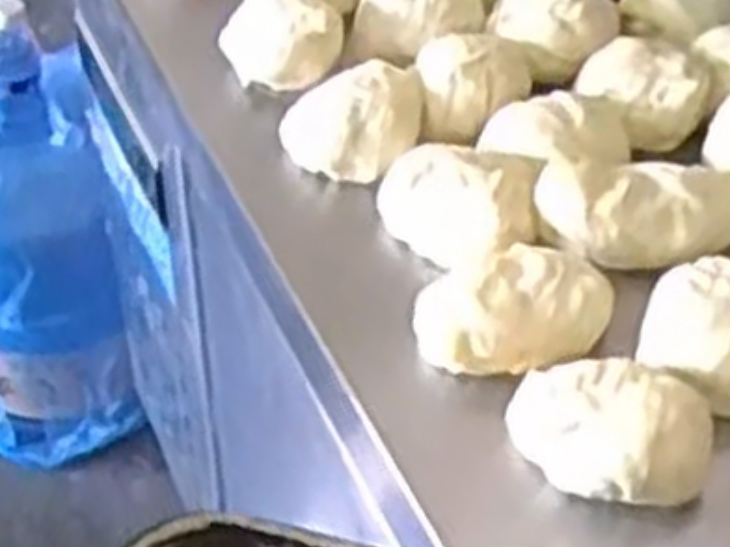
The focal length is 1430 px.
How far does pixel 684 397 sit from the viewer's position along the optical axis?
0.621 m

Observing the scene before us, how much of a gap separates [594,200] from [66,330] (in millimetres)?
912

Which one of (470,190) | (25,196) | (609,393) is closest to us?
(609,393)

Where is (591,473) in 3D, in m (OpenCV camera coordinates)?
(0.093, 0.082, 0.615)

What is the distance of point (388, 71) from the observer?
2.534 ft

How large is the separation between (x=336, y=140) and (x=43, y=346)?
2.712 feet

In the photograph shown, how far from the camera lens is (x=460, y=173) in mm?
715

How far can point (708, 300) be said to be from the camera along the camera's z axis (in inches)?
25.67

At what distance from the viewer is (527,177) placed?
2.361 ft

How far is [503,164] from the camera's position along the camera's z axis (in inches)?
28.46

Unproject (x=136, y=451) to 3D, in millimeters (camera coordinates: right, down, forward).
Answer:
(-260, 202, 1629)

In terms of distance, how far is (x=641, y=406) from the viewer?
0.614 meters

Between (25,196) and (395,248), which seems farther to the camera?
(25,196)

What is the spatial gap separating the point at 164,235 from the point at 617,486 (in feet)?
1.720

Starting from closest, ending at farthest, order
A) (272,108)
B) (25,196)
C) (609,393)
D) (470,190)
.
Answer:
(609,393)
(470,190)
(272,108)
(25,196)

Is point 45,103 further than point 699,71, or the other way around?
point 45,103

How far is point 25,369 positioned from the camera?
152.9cm

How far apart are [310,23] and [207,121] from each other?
0.295ft

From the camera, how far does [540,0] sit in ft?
2.674

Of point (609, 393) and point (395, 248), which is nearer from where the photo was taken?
point (609, 393)

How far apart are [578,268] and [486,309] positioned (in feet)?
0.157

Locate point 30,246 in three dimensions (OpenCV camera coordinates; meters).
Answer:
(-0.339, -0.027, 1.429)
